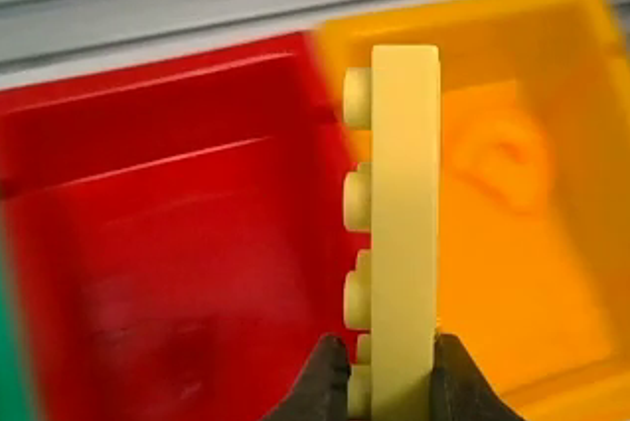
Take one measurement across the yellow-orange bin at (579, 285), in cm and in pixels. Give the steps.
Actual size ≈ 18.1 cm
Edge pixels: (452, 3), (622, 420)
Apparent size = √((622 - 452)² + (420 - 3)²) = 450 px
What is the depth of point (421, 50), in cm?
10.9
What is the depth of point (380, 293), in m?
0.113
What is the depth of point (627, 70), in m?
0.313
